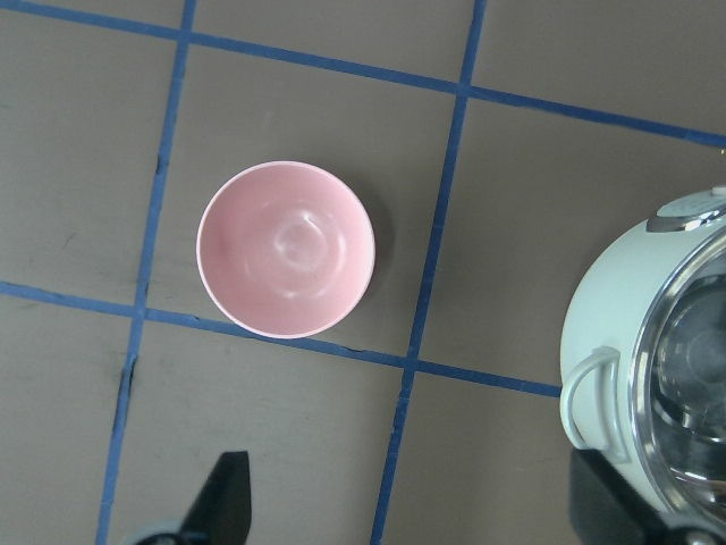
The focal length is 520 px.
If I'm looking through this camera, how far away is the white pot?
Depth: 34.5 centimetres.

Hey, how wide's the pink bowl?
Around 13.5 centimetres across.

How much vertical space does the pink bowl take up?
It stands 5.2 centimetres high.

